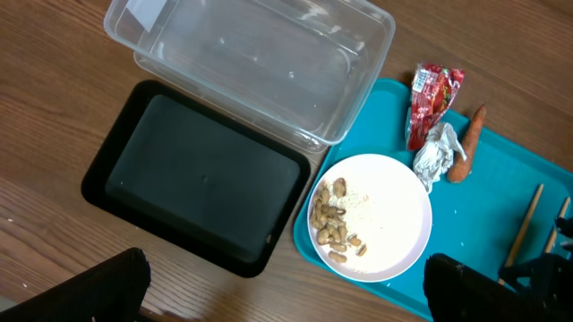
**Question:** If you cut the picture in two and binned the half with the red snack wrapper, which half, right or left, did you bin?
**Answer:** right

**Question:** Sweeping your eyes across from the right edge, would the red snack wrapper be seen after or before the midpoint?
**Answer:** before

